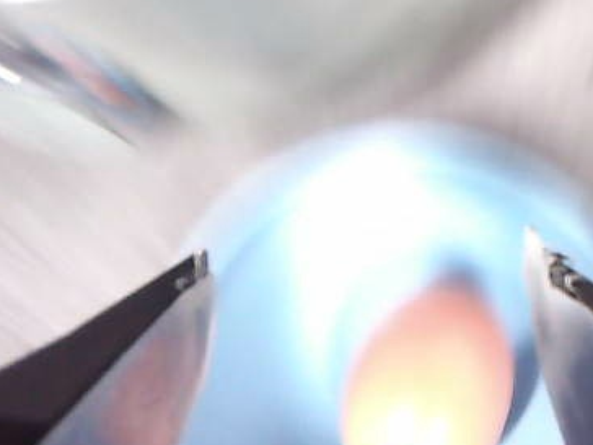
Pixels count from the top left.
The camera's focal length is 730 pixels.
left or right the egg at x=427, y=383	Right
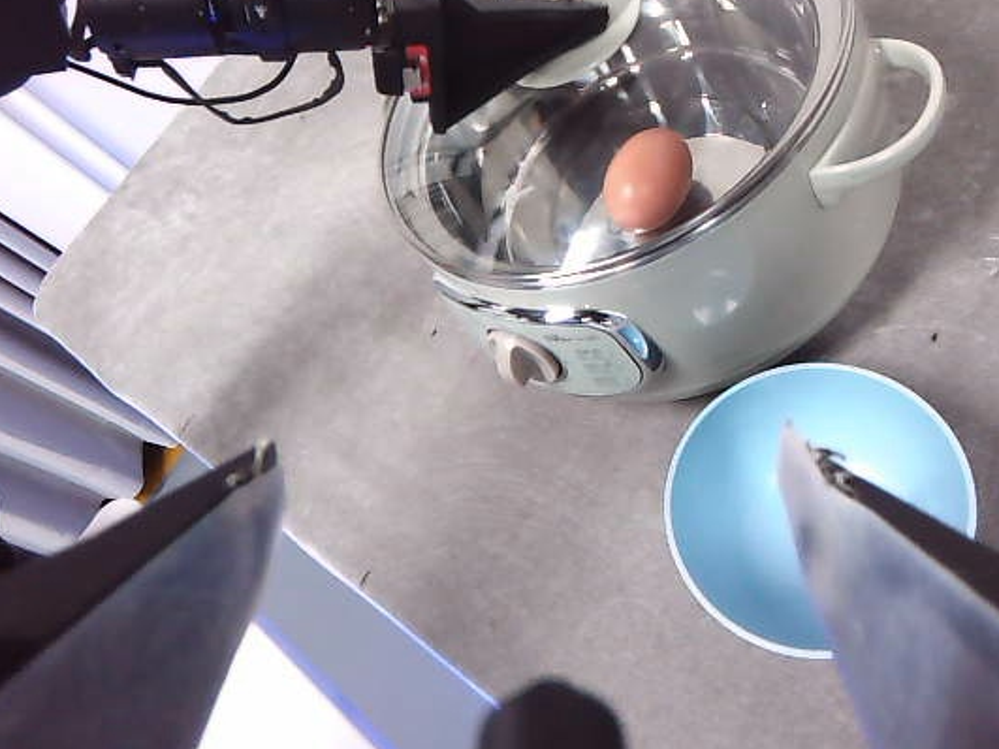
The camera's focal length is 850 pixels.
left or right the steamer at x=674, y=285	Right
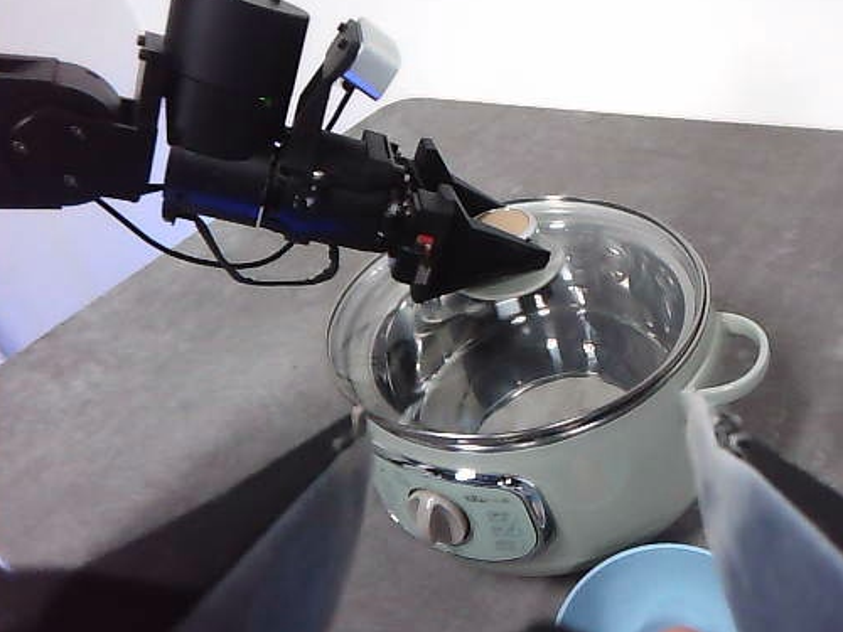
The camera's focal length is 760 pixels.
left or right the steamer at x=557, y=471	Right
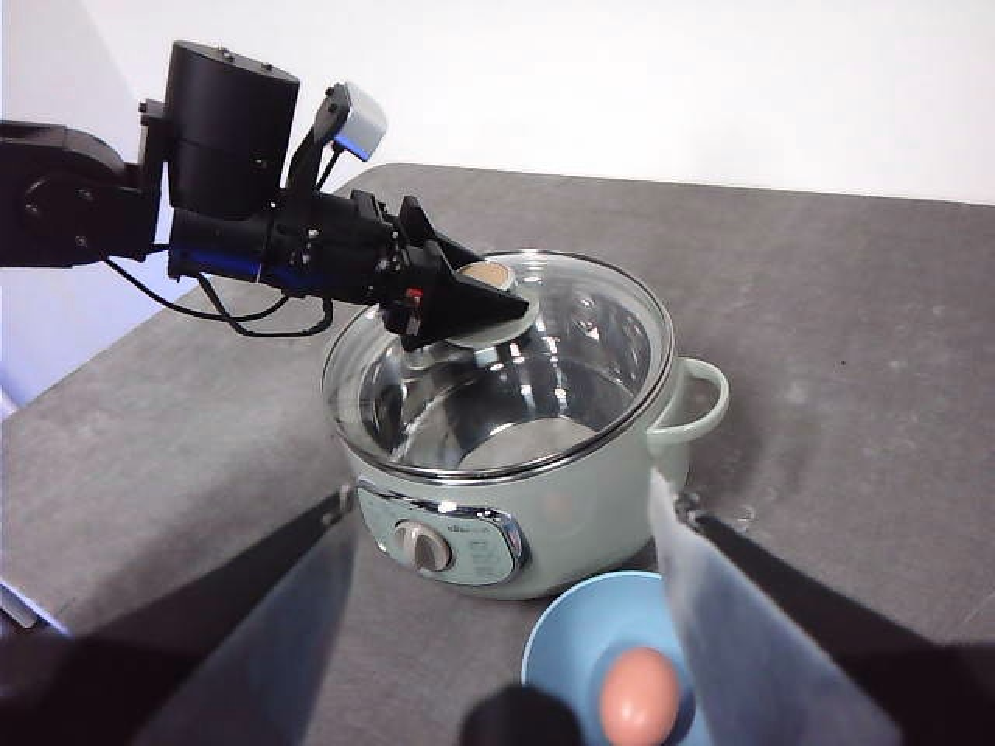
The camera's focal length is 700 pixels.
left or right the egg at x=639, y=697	Right
